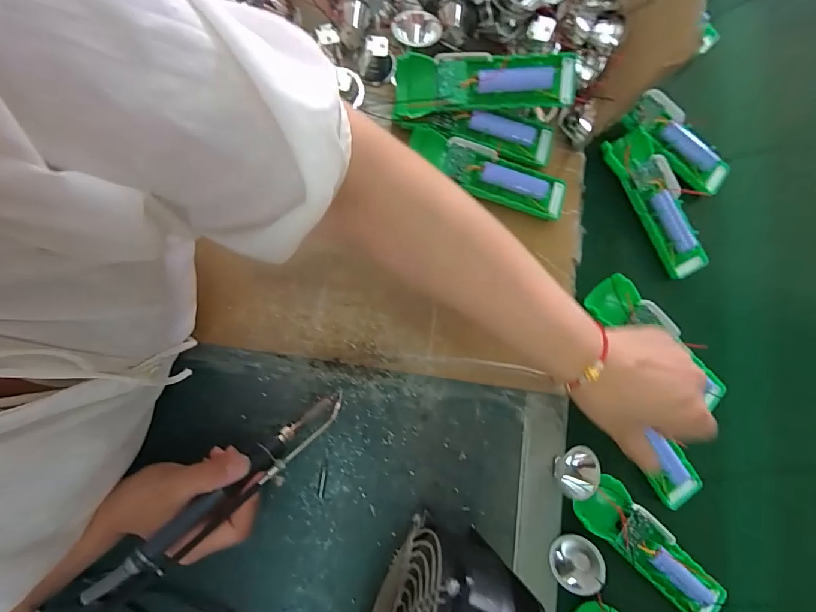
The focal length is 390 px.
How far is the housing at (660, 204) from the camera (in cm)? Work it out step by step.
Edge pixels: (621, 135), (698, 271)
True size ~ 16.7 cm
Apparent size = sqrt((698 - 621)**2 + (271 - 135)**2) = 156 px
Distance from the camera = focal length * true size / apparent size = 390 * 16.7 / 156 = 41.8 cm
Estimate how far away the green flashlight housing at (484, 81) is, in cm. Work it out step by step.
Edge pixels: (395, 85), (576, 85)
True size ~ 16.8 cm
Apparent size = 576 - 395 = 181 px
Distance from the camera = focal length * true size / apparent size = 390 * 16.8 / 181 = 36.2 cm
